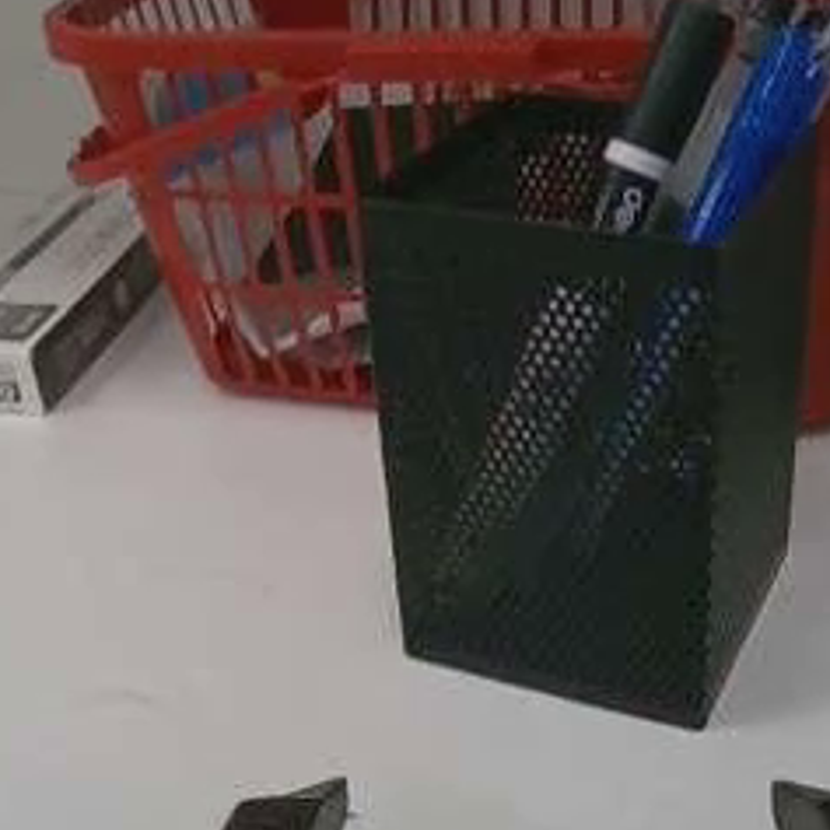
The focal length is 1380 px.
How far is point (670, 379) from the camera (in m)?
0.247
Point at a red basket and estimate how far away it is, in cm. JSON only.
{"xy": [299, 47], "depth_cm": 33.0}
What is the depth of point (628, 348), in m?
0.247
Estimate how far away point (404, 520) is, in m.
0.291
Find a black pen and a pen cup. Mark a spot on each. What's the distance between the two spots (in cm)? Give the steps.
Black pen: pixel (698, 29), depth: about 27.5 cm
Pen cup: pixel (590, 393), depth: about 25.6 cm
Difference across the image: about 7.9 cm
Depth difference = 27.5 - 25.6 = 1.9 cm
Distance = sqrt(difference across the image^2 + depth difference^2) = sqrt(7.9^2 + 1.9^2) = 8.1 cm
